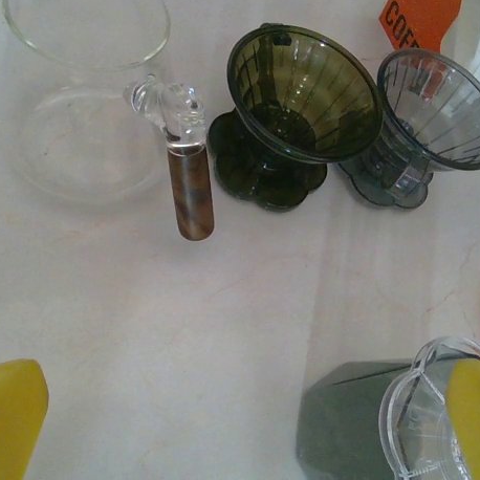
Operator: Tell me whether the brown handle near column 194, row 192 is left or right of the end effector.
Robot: left
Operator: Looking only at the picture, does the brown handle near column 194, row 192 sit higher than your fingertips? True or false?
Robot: true
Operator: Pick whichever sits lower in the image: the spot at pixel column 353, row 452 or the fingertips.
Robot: the spot at pixel column 353, row 452
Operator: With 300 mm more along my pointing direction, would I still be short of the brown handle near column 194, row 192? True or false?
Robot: false
